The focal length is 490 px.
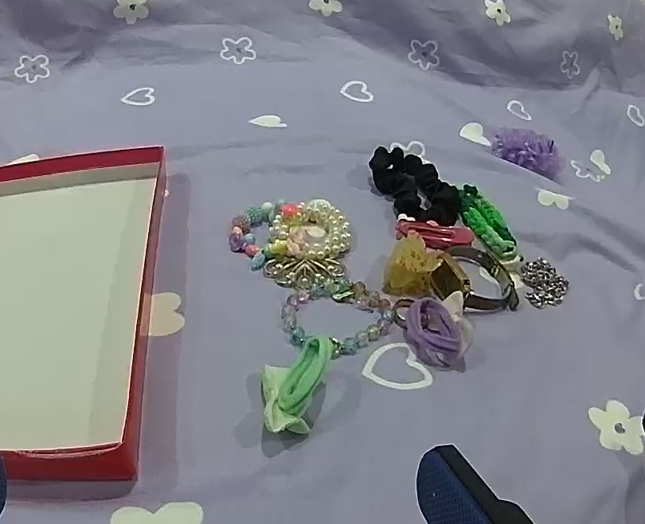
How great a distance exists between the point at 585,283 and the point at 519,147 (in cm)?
18.9

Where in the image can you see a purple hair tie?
[437, 332]

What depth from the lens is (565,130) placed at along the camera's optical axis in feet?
2.08

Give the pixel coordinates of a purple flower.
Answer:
[525, 149]

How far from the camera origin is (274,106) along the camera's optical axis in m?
0.50

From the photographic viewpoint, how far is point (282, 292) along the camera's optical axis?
0.996ft

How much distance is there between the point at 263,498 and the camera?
178mm

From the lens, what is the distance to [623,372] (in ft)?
0.89

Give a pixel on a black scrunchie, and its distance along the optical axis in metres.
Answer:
(413, 179), 0.406 metres

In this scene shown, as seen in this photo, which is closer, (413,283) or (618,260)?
(413,283)

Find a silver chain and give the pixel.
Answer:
(545,283)

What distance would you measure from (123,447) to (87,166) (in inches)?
11.36

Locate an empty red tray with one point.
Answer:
(140, 292)

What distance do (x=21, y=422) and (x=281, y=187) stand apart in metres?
0.26

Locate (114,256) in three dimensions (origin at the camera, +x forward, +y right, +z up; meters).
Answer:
(0.314, -0.141, 0.006)

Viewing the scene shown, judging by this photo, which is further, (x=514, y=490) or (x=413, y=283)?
(x=413, y=283)

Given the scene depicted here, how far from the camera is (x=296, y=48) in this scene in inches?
22.62

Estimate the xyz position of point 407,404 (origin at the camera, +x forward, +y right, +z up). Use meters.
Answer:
(0.236, 0.044, -0.069)

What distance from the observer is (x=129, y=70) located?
1.665 feet

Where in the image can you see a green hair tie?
[295,395]

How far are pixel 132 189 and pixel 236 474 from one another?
0.27m

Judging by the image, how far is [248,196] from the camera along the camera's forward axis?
1.253ft

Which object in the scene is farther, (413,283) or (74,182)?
(74,182)
